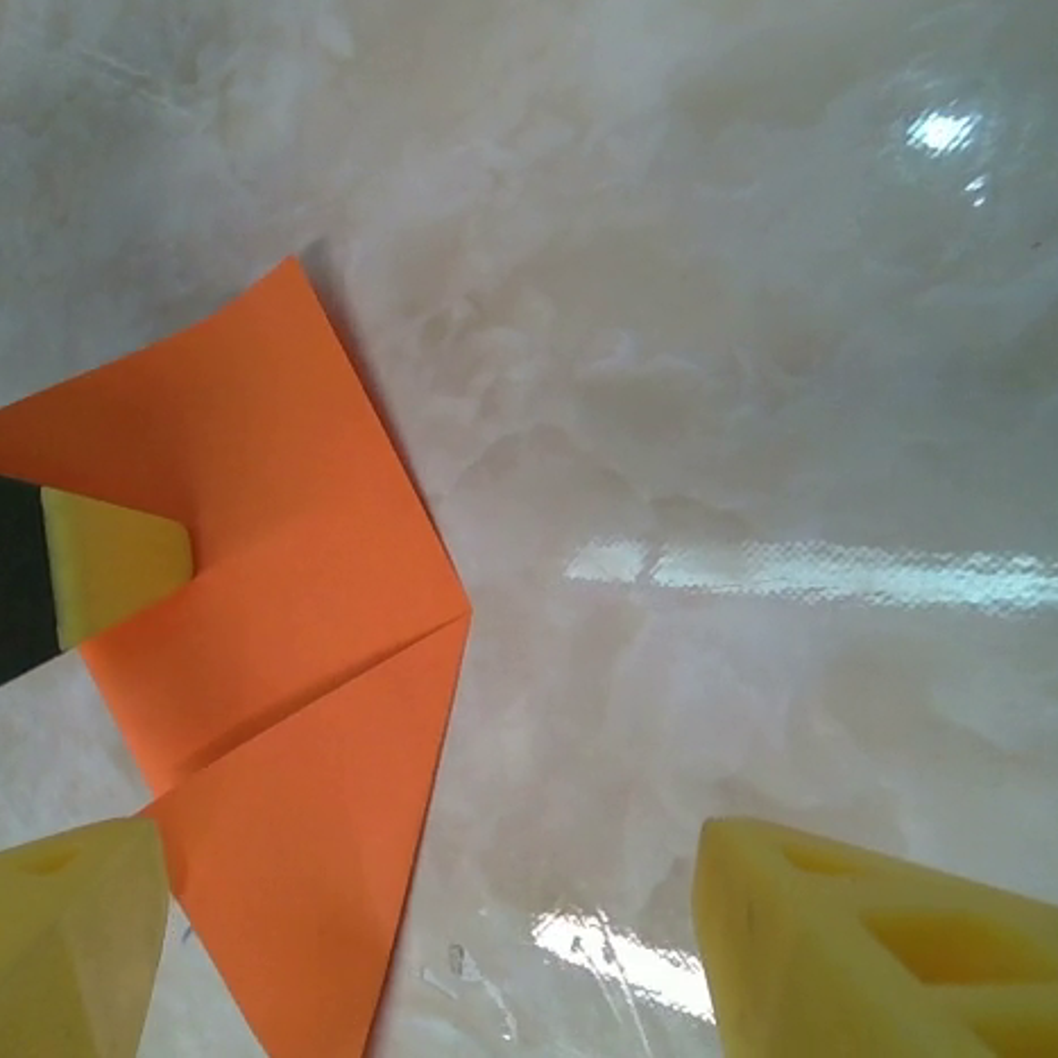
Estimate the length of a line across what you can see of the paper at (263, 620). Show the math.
Real size: about 14.8 cm
Edge pixels: (140, 352), (400, 919)
Apparent size = sqrt((400 - 140)^2 + (919 - 352)^2) = 624 px
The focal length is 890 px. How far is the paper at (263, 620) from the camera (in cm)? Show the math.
Distance from the camera = focal length * real size / apparent size = 890 * 14.8 / 624 = 21.1 cm
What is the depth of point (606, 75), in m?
0.169
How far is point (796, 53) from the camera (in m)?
0.145
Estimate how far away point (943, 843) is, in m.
0.128
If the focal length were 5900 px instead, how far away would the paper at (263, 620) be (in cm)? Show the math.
Distance from the camera = focal length * real size / apparent size = 5900 * 14.8 / 624 = 139.9 cm
